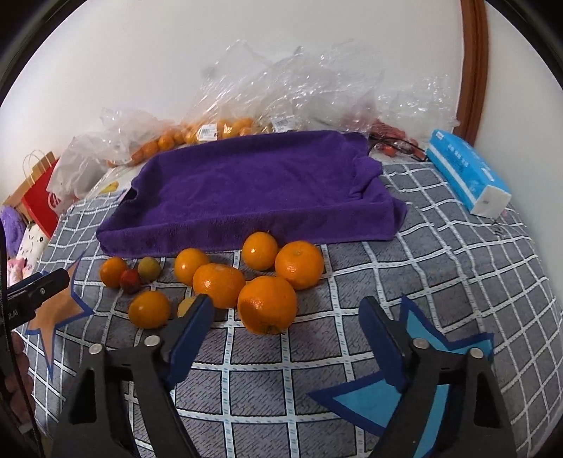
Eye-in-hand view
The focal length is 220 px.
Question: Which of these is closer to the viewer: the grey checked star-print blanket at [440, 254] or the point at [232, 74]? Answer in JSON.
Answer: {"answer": "grey checked star-print blanket at [440, 254]"}

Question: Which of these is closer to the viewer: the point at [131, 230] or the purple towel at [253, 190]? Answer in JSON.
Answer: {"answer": "point at [131, 230]"}

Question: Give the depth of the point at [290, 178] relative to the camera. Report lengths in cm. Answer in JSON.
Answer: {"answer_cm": 28.1}

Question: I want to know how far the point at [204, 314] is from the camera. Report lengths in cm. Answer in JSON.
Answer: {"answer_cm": 9.3}

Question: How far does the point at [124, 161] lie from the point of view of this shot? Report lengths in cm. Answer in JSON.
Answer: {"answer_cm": 36.9}

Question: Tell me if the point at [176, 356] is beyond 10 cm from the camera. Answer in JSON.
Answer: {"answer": false}

